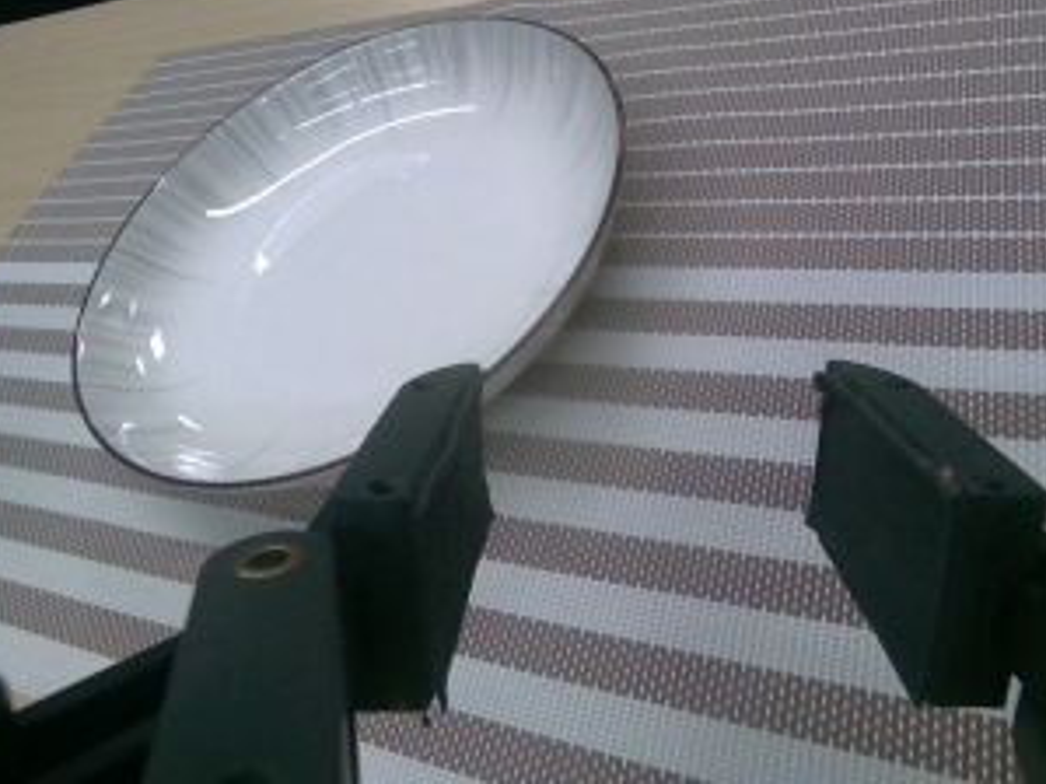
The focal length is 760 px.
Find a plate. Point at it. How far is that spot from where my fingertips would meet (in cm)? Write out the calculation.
Where the fingertips would meet: pixel (643, 408), depth: about 11.2 cm
Plate: pixel (358, 246), depth: about 26.5 cm
Forward = object depth - fingertip depth = 26.5 - 11.2 = 15.3 cm
Right of the fingertips: about -8.7 cm
Down from the fingertips: about -4.7 cm
Total distance = sqrt(forward^2 + right^2 + down^2) = sqrt(15.3^2 + (-8.7)^2 + (-4.7)^2) = 18.2 cm
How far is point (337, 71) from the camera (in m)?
0.285
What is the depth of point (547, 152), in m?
0.250
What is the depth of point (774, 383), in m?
0.188
